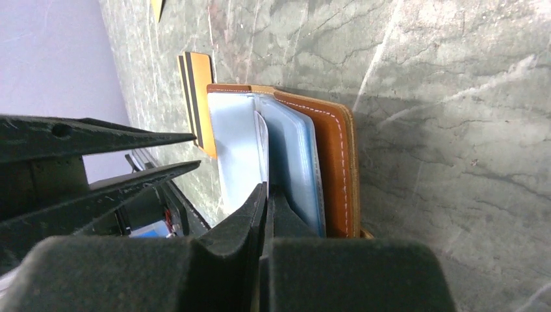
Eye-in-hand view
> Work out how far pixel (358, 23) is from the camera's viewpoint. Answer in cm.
9.9 cm.
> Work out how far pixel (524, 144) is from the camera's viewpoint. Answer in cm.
7.0 cm.
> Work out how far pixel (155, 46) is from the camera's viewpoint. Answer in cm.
30.9 cm.
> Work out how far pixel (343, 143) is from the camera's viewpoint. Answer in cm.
10.5 cm.
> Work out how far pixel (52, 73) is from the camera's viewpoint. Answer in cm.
55.3 cm.
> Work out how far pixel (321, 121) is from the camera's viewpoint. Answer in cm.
11.2 cm.
